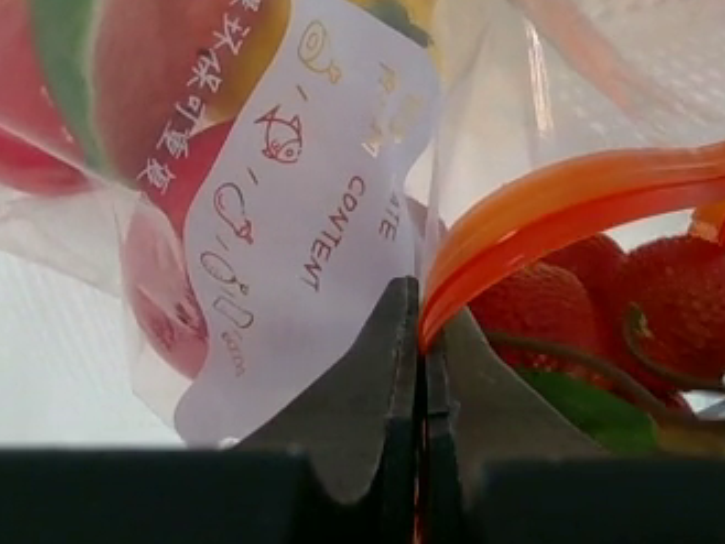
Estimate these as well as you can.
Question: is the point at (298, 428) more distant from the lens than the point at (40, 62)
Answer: no

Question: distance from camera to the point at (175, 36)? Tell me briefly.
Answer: About 222 mm.

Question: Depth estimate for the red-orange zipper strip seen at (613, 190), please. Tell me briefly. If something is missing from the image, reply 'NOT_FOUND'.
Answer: Looks like 141 mm.

